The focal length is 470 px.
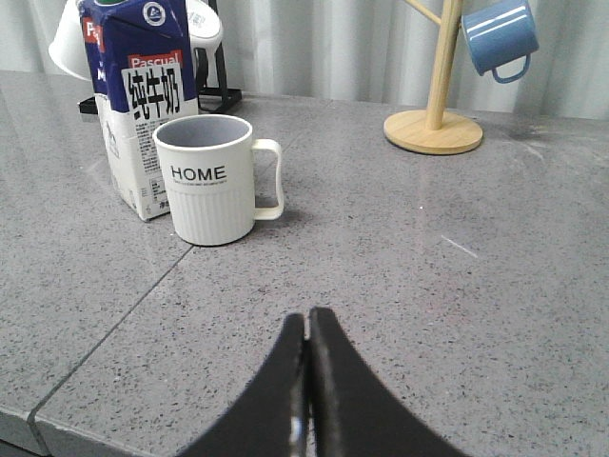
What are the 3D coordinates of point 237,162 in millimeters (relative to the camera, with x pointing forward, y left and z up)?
(383, 53, 45)

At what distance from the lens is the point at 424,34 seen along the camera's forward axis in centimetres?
71.6

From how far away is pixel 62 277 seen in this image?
1.259ft

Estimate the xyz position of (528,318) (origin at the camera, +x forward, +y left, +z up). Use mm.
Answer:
(337, -162, -72)

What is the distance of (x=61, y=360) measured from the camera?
31.0 cm

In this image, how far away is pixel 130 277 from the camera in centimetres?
38.3

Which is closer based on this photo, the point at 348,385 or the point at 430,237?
the point at 348,385

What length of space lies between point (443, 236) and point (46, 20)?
87.0 centimetres

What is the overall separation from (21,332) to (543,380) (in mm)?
349

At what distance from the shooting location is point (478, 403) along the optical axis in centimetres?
27.9

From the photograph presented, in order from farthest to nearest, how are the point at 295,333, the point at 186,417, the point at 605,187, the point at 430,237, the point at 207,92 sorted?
the point at 207,92 > the point at 605,187 > the point at 430,237 > the point at 186,417 > the point at 295,333

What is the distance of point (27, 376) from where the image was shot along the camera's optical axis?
11.79 inches

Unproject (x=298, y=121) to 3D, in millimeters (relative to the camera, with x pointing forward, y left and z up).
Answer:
(685, 5, 141)

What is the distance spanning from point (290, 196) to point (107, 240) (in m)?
0.183

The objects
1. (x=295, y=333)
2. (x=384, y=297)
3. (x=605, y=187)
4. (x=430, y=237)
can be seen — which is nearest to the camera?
(x=295, y=333)

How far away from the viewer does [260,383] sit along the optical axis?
8.1 centimetres

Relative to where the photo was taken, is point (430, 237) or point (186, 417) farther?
point (430, 237)

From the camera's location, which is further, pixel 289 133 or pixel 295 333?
pixel 289 133

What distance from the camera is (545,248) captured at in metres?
0.411

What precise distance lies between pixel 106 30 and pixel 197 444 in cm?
36.5

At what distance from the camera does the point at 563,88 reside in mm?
724

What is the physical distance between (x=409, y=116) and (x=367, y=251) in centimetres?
31.5

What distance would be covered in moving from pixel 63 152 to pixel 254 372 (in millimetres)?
441
